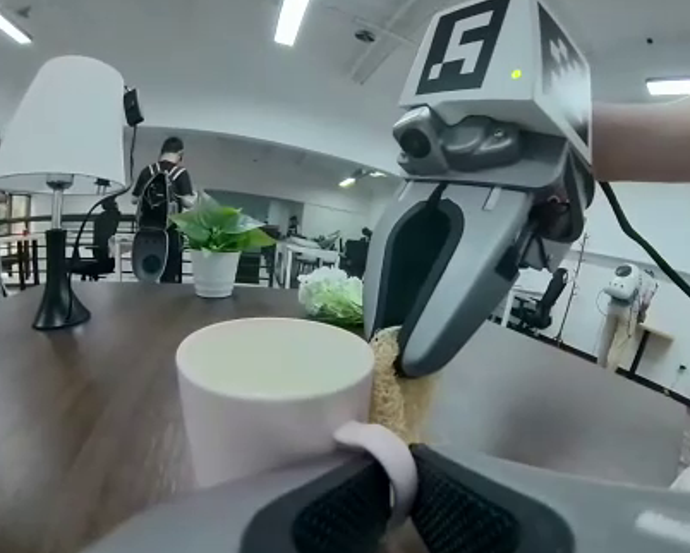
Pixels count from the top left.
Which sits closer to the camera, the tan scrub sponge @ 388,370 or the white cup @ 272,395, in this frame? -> From the camera's viewpoint, the closer of the tan scrub sponge @ 388,370 and the white cup @ 272,395 is the white cup.
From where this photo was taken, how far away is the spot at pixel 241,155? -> Relative to the camera, the spot at pixel 241,155 sits at a depth of 404.6 centimeters.
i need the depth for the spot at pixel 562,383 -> The camera's distance to the spot at pixel 562,383 comes out to 27.6 centimeters.
